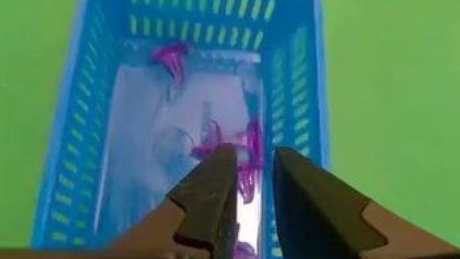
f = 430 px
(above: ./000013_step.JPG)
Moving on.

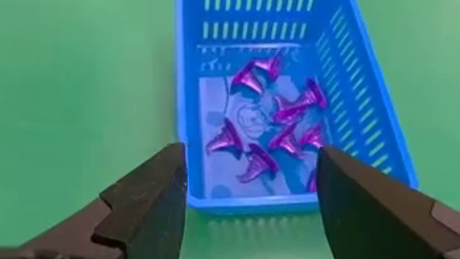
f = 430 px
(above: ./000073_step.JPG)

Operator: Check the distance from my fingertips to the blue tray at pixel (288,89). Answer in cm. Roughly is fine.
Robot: 19
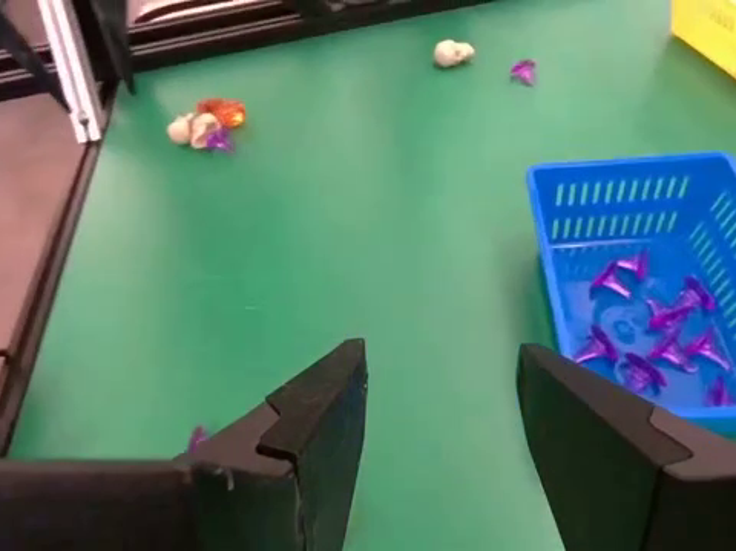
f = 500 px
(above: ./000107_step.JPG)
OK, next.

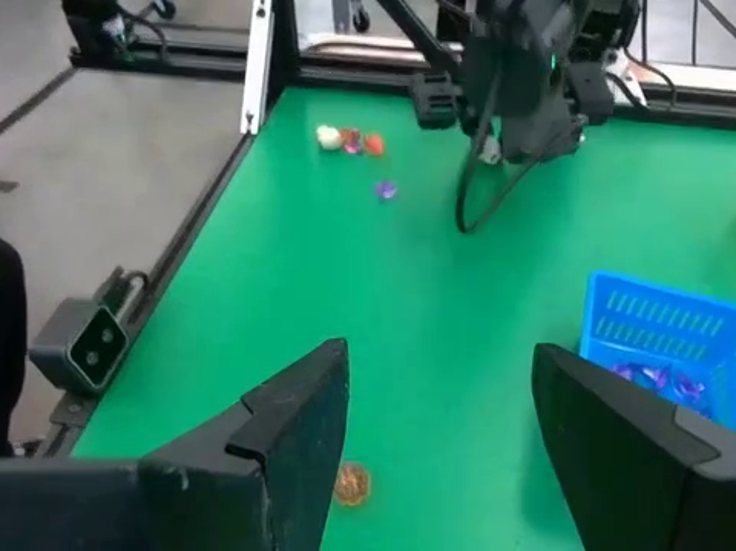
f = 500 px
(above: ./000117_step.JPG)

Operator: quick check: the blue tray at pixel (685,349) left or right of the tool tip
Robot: right
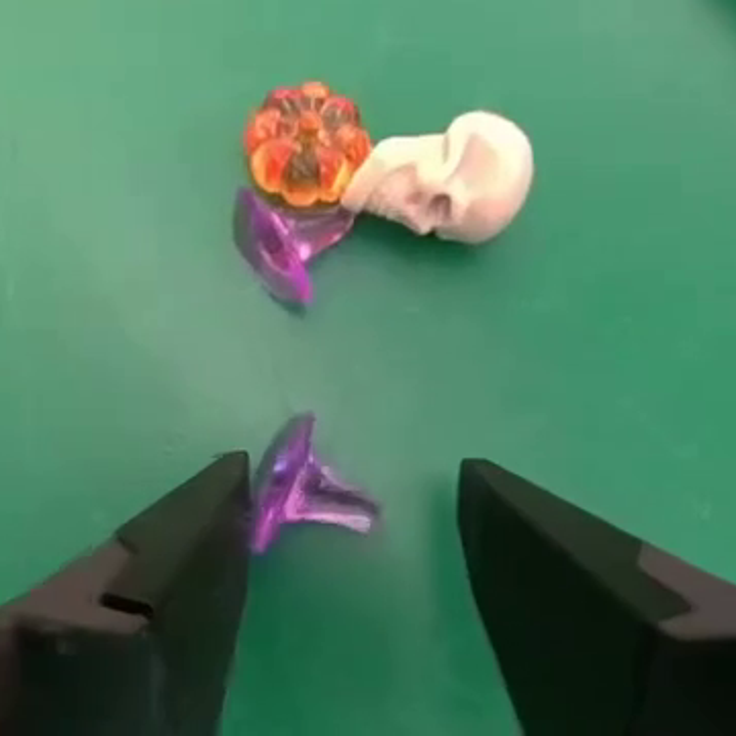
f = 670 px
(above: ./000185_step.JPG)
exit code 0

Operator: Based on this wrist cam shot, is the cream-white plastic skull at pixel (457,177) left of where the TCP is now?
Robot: No
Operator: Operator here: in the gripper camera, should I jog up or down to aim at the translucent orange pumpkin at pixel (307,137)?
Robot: up
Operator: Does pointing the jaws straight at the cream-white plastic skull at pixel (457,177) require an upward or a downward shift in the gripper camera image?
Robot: up
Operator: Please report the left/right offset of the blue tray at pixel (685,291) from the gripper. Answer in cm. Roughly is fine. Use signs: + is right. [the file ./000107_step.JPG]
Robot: +15
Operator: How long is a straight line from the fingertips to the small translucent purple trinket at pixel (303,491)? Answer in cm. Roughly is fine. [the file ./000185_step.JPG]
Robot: 1
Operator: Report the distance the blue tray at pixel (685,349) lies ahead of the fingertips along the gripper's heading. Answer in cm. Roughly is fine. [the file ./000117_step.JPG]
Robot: 22
